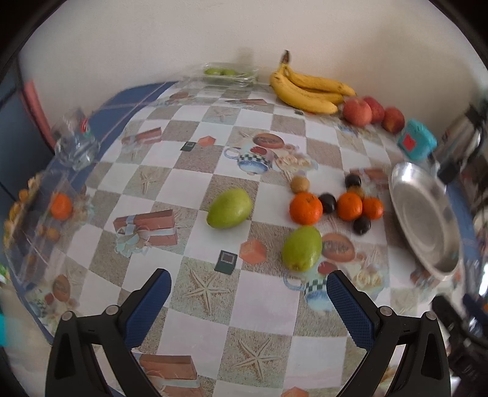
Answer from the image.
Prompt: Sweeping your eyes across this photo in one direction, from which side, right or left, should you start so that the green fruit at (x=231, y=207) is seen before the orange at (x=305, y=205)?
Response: left

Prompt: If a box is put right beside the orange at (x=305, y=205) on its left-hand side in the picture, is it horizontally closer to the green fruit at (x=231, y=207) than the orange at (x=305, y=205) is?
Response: yes

